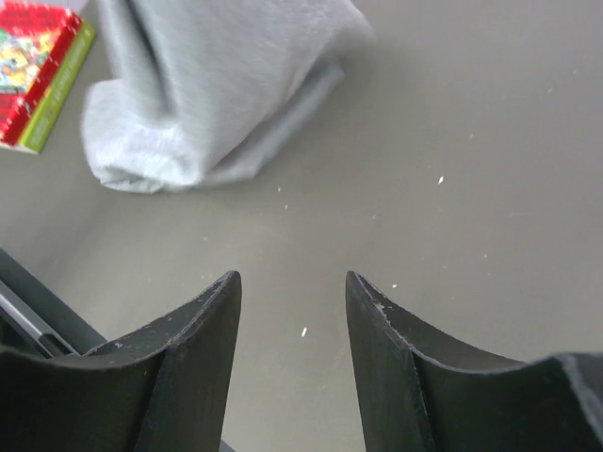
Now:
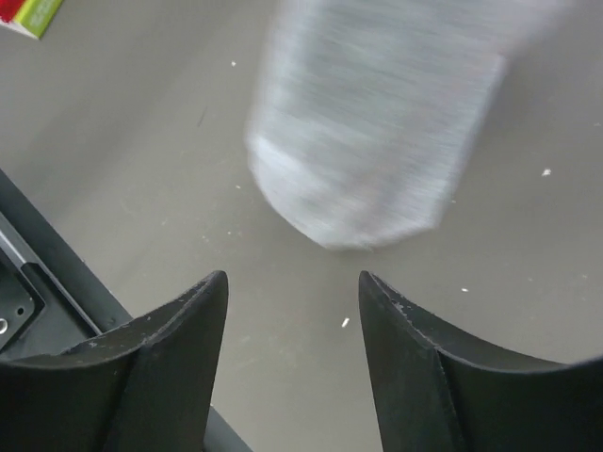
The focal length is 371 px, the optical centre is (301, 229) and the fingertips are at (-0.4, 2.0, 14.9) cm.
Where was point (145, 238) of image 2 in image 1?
[136, 295]
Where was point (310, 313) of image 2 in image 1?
[276, 329]
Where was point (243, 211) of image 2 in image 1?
[211, 257]
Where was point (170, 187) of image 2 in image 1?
[151, 251]
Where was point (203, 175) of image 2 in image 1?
[177, 235]
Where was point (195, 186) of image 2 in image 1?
[171, 245]
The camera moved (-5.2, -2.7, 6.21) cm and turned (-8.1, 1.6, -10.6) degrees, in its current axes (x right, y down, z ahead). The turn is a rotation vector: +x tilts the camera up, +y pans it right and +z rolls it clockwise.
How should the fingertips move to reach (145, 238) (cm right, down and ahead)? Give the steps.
Match in image 1: (136, 295)
Lens distortion: small
Corrected for the turn = (136, 295) rotated by (8.1, -1.6, 10.6) degrees = (120, 210)
Parallax in y = 210 - 238 = -28 px
Pixels from centre = 210 - 229 = -19 px
Depth = (focal length * move down - pixels from centre * move ahead) / parallax = (371 * (-2.7) - (-19) * 6.21) / (-28) = (-1001.7 - (-117.99)) / (-28) = -883.71 / (-28) = 31.6 cm
Right of the camera = (x - centre x) * depth / focal length = (145 - 301) * 31.6 / 371 = -13.3 cm
Down from the camera = (y - centre y) * depth / focal length = (238 - 229) * 31.6 / 371 = 0.8 cm
Offset = (right, down, depth) - fingertips = (-13.3, 0.8, 31.6) - (-0.4, 2.0, 14.9) = (-12.9, -1.2, 16.7) cm
Between the fingers? no
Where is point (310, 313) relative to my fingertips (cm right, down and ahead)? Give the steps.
Match in image 1: (276, 329)
Lens distortion: small
Corrected for the turn = (276, 329) rotated by (8.1, -1.6, 10.6) degrees = (254, 268)
Parallax in x = 254 - 310 = -56 px
Pixels from centre = 254 - 301 = -47 px
Depth = (focal length * move right - pixels from centre * move ahead) / parallax = (371 * (-5.2) - (-47) * 6.21) / (-56) = (-1929.2 - (-291.87)) / (-56) = -1637.33 / (-56) = 29.2 cm
Right of the camera = (x - centre x) * depth / focal length = (310 - 301) * 29.2 / 371 = 0.7 cm
Down from the camera = (y - centre y) * depth / focal length = (313 - 229) * 29.2 / 371 = 6.6 cm
Offset = (right, down, depth) - fingertips = (0.7, 6.6, 29.2) - (-0.4, 2.0, 14.9) = (1.1, 4.6, 14.3) cm
Between the fingers? no
